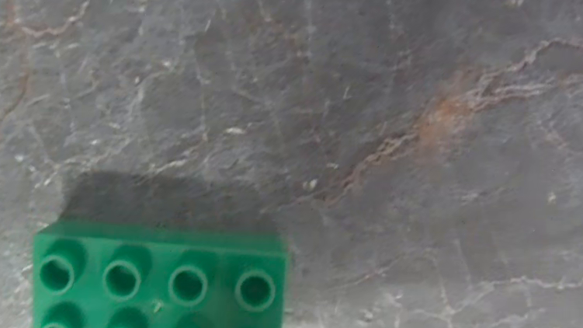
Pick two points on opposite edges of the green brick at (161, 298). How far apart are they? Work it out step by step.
Actual size ≈ 6.1 cm
Endpoints: (33, 289), (282, 308)
Size in pixels = √((282 − 33)² + (308 − 289)²) = 250 px
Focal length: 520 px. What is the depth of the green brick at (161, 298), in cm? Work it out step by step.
Distance = focal length × actual size / size in pixels = 520 × 6.1 / 250 = 12.7 cm
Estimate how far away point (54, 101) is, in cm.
14.1
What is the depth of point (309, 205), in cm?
14.3
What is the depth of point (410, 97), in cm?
13.7
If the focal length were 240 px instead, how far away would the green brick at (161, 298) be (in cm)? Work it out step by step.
Distance = focal length × actual size / size in pixels = 240 × 6.1 / 250 = 5.9 cm
